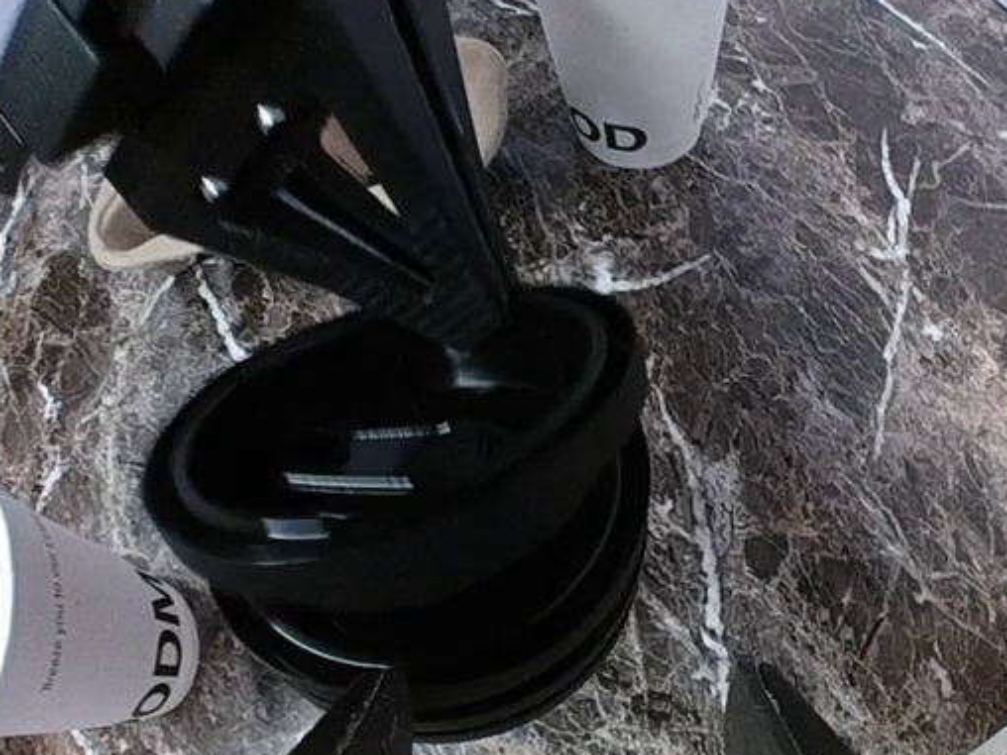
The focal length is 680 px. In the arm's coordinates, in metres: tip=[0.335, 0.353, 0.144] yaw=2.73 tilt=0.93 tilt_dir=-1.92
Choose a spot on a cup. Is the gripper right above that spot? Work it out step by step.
Cup: pixel (635, 48)
Going straight down, the gripper lands at: (602, 691)
Error right in the picture ≈ 0.022 m
Error up in the picture ≈ 0.209 m
Picture right, in the arm's axes = (cos(yaw), sin(yaw)) = (cos(2.73), sin(2.73)) = (-0.916, 0.400)
Picture up, in the arm's axes = (-sin(yaw), cos(yaw)) = (-0.400, -0.916)
Move = error right · picture right + error up · picture up = 0.022 · (-0.916, 0.400) + 0.209 · (-0.400, -0.916) = (-0.104, -0.183) m
Target = tip + move = (0.335, 0.353) + (-0.104, -0.183) = (0.231, 0.170) m
Distance to move = √((-0.104)² + (-0.183)²) = 0.210 m
Lined up (within 0.02 m)? 0.210 ≥ 0.02, so no
